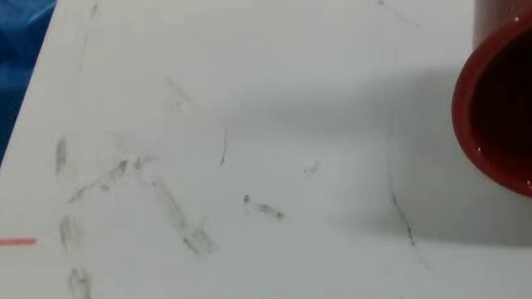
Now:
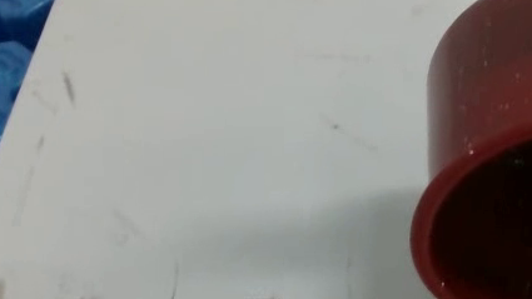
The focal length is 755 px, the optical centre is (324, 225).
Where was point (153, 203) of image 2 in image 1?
[203, 72]
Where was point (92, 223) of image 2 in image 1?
[145, 89]
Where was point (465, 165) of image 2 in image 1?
[510, 32]
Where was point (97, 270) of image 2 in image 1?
[151, 133]
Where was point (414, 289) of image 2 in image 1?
[450, 161]
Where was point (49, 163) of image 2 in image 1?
[103, 29]
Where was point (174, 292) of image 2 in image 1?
[224, 155]
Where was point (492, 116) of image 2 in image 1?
out of view
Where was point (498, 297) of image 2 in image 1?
[530, 165]
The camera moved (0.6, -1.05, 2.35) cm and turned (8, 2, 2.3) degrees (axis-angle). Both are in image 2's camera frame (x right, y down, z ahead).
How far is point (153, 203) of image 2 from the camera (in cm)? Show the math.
In image 1: (203, 72)
Lens distortion: small
With the camera's turn undone = (203, 72) rotated by (-8, -2, -2.3) degrees = (174, 184)
Disparity in x = 174 − 153 = 21 px
Pixels from centre = 174 − 324 = -150 px
Depth = (focal length × move right − pixels from centre × move ahead) ÷ disparity = (755 × 0.6 − (-150) × 2.35) ÷ 21 = (453 − (-352.5)) ÷ 21 = 805.5 ÷ 21 = 38.4 cm
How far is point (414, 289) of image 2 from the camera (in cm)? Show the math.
In image 1: (450, 161)
Lens distortion: small
With the camera's turn undone = (450, 161) rotated by (-8, -2, -2.3) degrees = (422, 262)
Disparity in y = 262 − 289 = -27 px
Pixels from centre = 262 − 225 = 37 px
Depth = (focal length × move down − pixels from centre × move ahead) ÷ disparity = (755 × (-1.05) − 37 × 2.35) ÷ (-27) = (-792.75 − 86.95) ÷ (-27) = -879.7 ÷ (-27) = 32.6 cm
